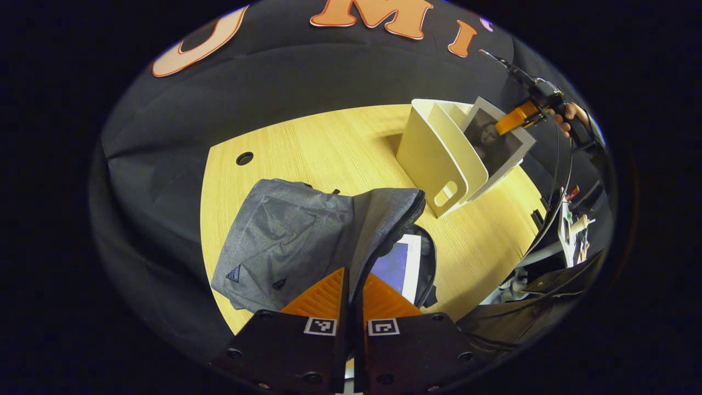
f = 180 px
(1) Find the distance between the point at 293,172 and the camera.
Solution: Approximately 0.420 meters
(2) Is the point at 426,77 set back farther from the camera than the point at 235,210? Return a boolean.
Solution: True
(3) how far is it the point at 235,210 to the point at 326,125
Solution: Approximately 0.405 meters
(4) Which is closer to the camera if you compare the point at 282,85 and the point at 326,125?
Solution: The point at 282,85
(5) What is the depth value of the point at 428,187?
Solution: Approximately 0.377 meters
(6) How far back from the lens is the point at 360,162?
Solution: Approximately 0.449 meters
